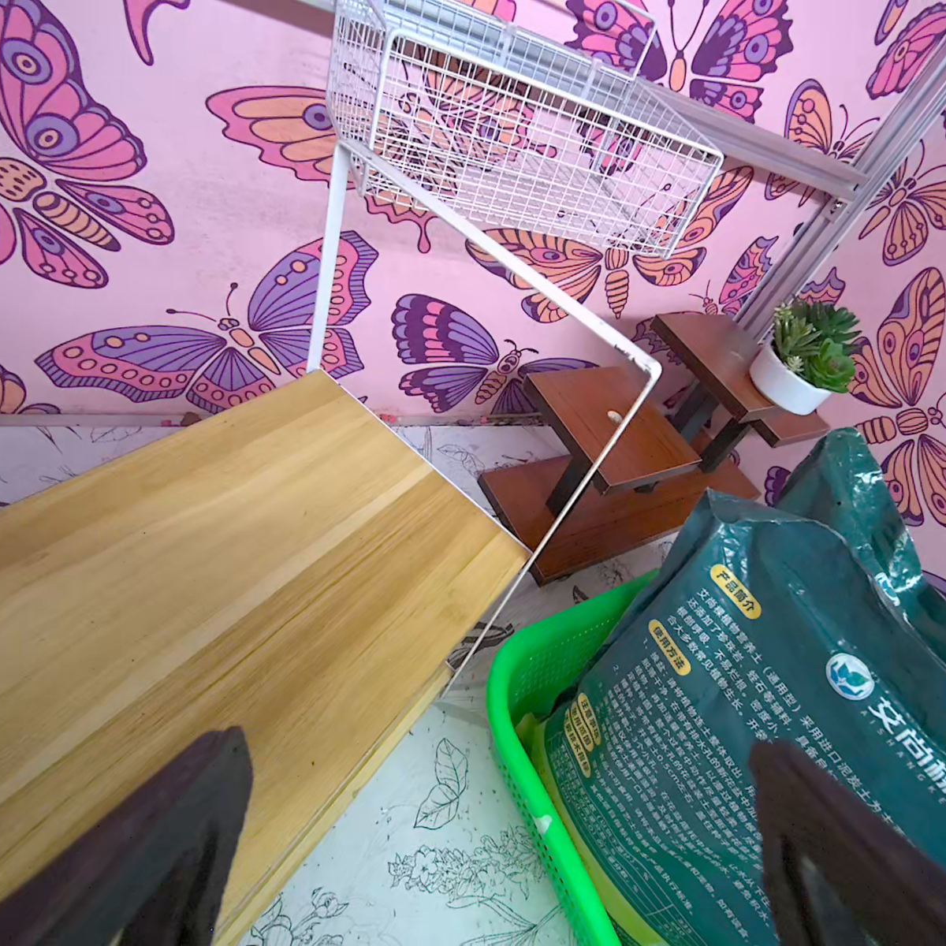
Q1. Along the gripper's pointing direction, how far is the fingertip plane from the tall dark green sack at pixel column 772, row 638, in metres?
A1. 0.136 m

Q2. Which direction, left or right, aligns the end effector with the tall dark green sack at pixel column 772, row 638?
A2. right

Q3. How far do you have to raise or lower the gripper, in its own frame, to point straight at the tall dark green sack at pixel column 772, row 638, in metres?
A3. down 0.103 m

